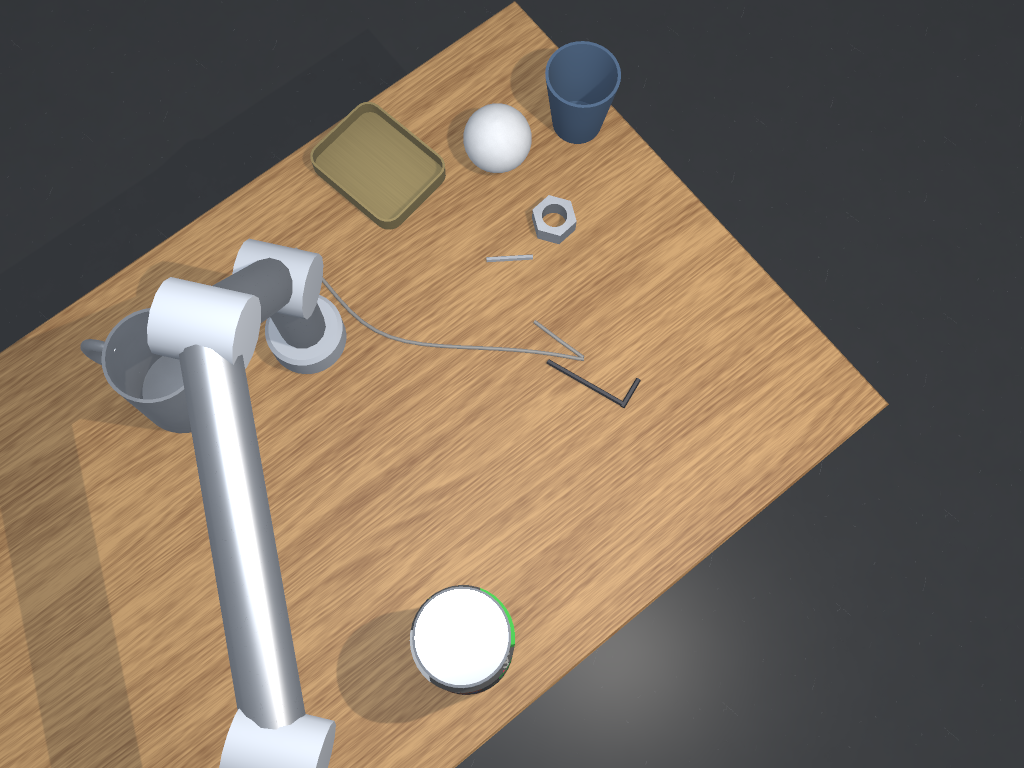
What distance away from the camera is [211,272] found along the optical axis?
3.504 ft

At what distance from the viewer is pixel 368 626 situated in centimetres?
97.4

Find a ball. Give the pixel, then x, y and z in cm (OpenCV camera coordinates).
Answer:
[497, 138], at (-1.4, -23.2, 104.2)

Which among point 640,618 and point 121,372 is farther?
point 640,618

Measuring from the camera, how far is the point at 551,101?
41.38 inches

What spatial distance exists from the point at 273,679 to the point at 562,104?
59.3 cm

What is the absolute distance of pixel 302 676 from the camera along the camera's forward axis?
961 mm

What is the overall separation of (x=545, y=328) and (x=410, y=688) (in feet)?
1.16

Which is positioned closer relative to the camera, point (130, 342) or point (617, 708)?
point (130, 342)

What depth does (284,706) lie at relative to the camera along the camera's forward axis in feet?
2.29

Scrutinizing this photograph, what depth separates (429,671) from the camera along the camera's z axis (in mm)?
824

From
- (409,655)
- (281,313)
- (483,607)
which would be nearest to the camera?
(483,607)

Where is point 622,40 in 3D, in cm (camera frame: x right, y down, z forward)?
(19.6, -60.9, 195.4)

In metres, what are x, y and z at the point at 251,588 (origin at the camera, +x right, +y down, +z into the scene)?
(-0.167, 0.131, 0.706)

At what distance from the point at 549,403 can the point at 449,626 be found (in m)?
0.27

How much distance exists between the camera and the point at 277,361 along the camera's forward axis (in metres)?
1.04

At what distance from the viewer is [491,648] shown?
0.83 m

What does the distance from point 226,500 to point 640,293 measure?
0.50m
